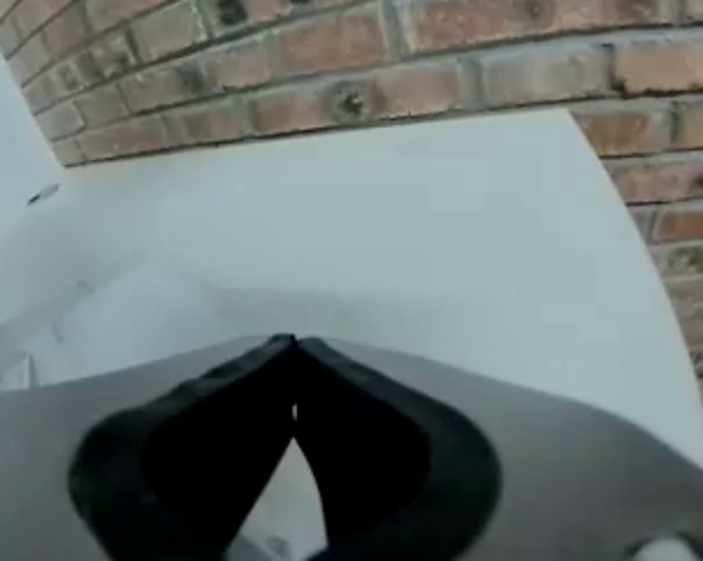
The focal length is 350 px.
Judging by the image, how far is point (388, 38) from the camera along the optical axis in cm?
25.6

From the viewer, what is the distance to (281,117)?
33.9 cm

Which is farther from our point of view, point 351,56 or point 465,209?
point 351,56

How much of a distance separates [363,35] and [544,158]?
0.598 ft

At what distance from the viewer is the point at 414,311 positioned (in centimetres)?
19.5

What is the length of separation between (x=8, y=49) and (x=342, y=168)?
25.16 inches

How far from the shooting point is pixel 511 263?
0.194 m

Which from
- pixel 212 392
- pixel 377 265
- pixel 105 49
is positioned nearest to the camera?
pixel 212 392

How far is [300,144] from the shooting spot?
345 millimetres

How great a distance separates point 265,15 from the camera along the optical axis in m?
0.255

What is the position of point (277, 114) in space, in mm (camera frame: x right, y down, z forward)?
(-77, -175, 339)

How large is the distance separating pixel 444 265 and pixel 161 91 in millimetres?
383

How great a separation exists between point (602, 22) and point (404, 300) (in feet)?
0.887

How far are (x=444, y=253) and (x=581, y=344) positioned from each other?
0.089 metres

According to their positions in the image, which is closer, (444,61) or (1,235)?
(444,61)

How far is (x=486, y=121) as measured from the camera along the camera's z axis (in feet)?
0.947

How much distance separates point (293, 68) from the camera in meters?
0.294

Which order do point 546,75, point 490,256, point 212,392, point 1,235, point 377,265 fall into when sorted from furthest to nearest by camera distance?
point 1,235 → point 546,75 → point 377,265 → point 490,256 → point 212,392

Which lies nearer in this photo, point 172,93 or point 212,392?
point 212,392

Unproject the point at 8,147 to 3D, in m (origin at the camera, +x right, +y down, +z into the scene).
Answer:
(-0.619, -0.195, 0.421)

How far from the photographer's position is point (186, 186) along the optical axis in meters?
0.347

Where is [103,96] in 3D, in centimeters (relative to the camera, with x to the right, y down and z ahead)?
(-35.1, -24.2, 36.8)

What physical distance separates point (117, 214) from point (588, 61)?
499mm
